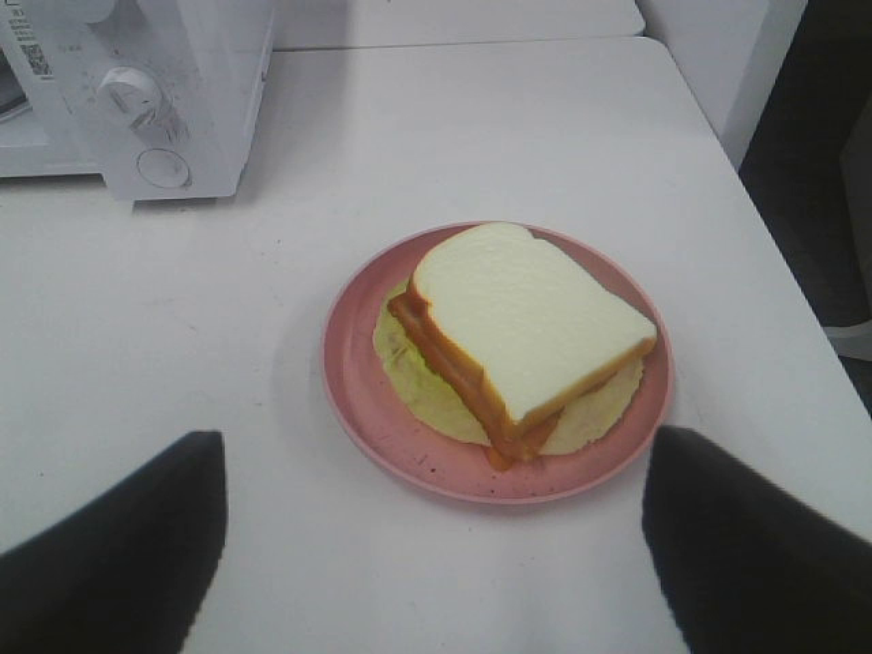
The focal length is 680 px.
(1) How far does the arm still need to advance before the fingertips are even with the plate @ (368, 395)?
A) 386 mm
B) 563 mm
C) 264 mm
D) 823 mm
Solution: C
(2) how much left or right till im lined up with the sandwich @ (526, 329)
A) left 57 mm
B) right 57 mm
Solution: B
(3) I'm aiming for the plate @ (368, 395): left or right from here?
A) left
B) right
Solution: A
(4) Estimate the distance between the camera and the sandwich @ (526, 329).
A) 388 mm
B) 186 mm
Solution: A
